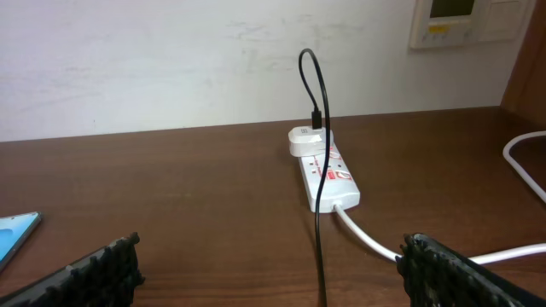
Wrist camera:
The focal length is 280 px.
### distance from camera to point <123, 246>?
0.086 m

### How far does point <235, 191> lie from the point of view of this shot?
0.409 m

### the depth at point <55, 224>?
0.368 m

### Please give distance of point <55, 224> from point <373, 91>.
0.608 m

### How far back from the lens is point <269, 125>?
0.611 m

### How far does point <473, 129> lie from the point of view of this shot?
0.535 m

